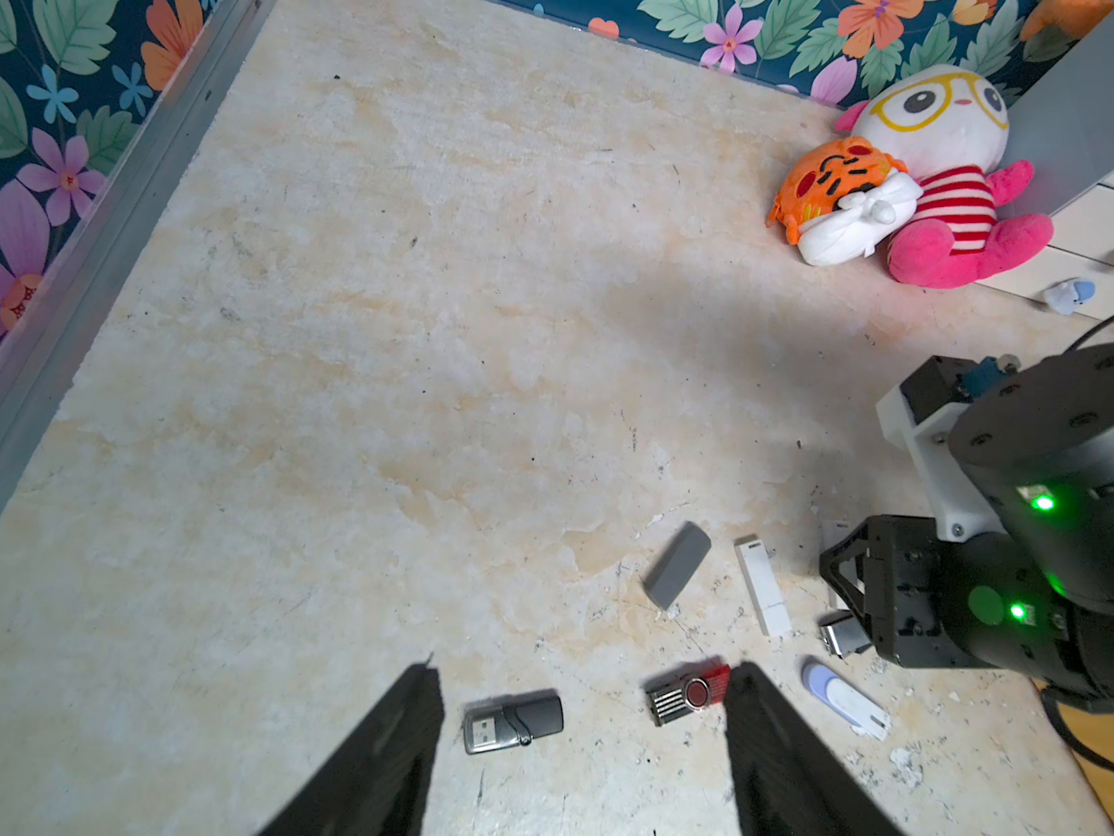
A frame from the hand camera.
Question: What's the length of the vector from the red drive near (688, 694) to the silver plug near (513, 722)? Measure in centimetres.
Answer: 10.2 cm.

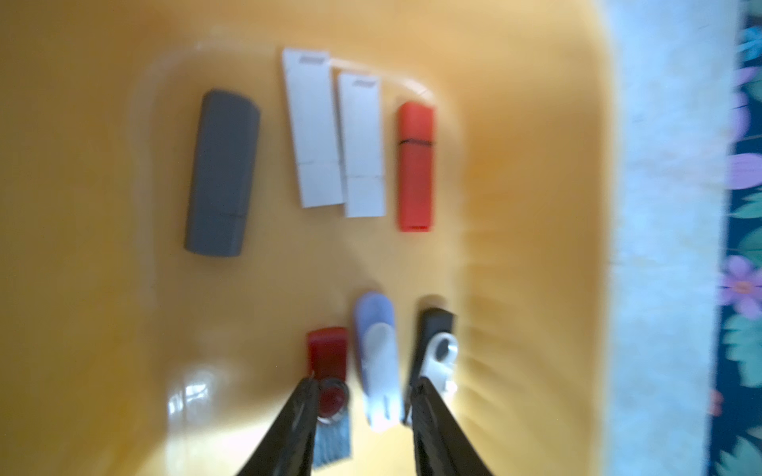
Question: What's the length of the vector from the black swivel drive near (433, 334) to the grey drive near (223, 173)? Measure in centimetres.
Answer: 10.9 cm.

